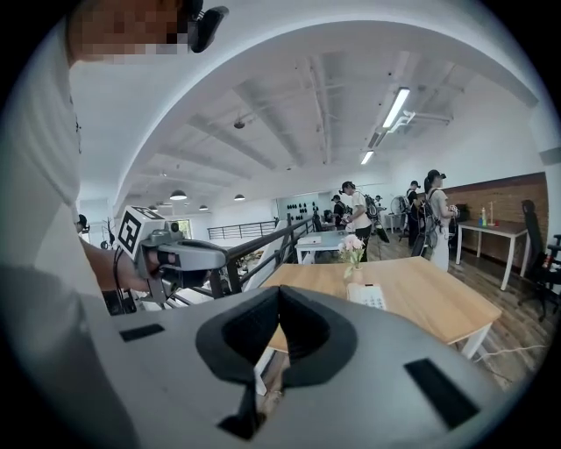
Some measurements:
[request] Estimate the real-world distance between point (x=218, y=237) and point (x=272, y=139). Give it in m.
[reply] about 5.11 metres
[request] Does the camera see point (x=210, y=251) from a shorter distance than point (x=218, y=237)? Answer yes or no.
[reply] yes
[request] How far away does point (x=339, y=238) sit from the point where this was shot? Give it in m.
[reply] about 1.91 metres
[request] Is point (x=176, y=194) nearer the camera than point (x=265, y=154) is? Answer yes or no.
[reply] yes
